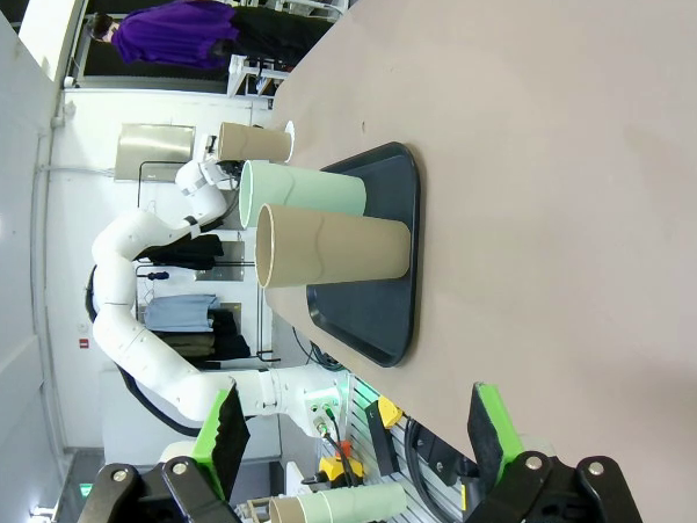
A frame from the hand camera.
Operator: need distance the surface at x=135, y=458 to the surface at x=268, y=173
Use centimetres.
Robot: 452.4 cm
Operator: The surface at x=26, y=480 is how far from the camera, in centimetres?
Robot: 250.0 cm
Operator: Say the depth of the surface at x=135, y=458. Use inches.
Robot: 148.6 in
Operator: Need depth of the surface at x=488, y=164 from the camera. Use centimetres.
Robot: 34.9 cm
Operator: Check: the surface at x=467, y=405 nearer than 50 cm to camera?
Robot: yes
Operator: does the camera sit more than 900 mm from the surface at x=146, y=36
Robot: yes
